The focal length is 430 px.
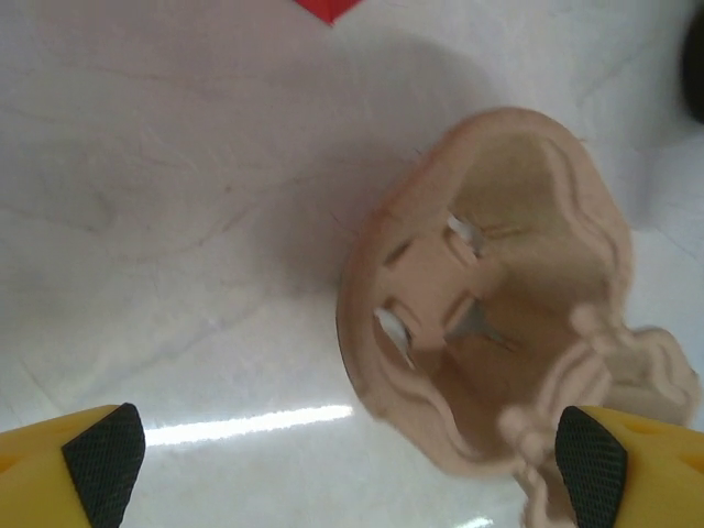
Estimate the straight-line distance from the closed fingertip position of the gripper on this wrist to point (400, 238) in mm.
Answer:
47

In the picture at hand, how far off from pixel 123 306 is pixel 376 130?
99 millimetres

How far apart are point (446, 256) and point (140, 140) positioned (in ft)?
0.374

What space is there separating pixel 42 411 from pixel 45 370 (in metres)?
0.012

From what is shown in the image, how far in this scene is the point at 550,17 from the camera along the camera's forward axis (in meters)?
0.184

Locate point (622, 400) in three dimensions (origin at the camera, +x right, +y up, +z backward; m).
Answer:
(0.135, -0.066, -0.209)

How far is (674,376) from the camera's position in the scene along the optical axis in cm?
19.0

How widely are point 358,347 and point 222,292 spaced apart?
0.050 meters

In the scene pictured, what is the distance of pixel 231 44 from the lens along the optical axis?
0.124m

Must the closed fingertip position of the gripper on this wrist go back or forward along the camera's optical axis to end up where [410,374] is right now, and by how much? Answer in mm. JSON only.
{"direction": "forward", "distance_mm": 33}

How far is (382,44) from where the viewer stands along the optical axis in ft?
0.485

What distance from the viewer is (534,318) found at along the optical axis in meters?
0.167

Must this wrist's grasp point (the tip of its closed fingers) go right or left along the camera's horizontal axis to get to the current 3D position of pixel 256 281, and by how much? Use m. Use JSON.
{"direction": "left", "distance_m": 0.029}

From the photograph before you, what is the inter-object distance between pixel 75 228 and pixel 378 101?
0.336ft

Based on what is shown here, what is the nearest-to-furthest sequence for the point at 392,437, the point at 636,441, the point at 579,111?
1. the point at 636,441
2. the point at 392,437
3. the point at 579,111

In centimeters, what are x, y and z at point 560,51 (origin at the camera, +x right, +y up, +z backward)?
(9.5, 9.5, -18.9)

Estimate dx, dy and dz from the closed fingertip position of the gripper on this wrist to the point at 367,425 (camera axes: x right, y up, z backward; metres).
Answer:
(0.008, -0.028, -0.077)

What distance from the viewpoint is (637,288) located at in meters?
0.249

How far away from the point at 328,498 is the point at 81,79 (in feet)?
0.527

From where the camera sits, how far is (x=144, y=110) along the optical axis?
0.117 m

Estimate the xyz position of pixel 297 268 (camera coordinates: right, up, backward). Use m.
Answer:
(-0.016, -0.001, -0.145)

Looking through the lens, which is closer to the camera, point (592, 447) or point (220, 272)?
point (592, 447)

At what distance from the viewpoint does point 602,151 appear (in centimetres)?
21.4

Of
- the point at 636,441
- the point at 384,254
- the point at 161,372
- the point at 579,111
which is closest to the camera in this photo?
the point at 636,441

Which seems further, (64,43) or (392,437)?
(392,437)

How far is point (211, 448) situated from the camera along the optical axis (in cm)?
14.0

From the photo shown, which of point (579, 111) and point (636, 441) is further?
point (579, 111)
